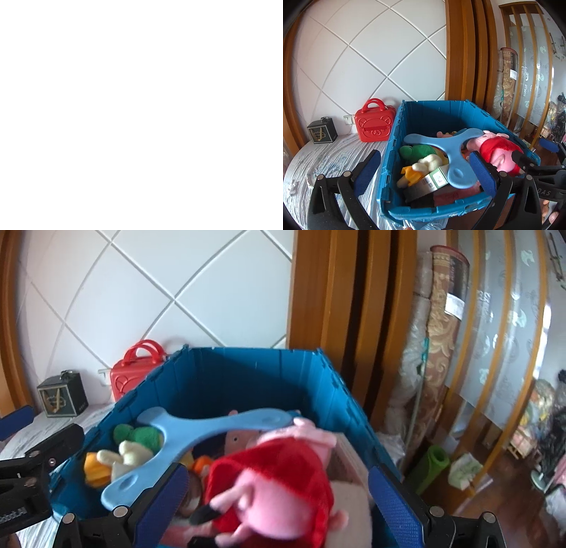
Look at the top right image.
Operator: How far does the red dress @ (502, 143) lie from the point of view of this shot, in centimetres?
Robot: 19.2 centimetres.
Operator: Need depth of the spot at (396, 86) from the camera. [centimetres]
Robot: The depth is 71.1 centimetres.
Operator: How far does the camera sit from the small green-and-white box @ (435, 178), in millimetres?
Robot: Roughly 164 millimetres from the viewpoint.
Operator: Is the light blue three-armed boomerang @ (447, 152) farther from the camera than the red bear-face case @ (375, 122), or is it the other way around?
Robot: The red bear-face case is deeper.
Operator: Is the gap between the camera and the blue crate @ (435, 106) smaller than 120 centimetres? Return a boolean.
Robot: true
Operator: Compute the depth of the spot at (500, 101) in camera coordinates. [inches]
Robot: Close to 32.2 inches.
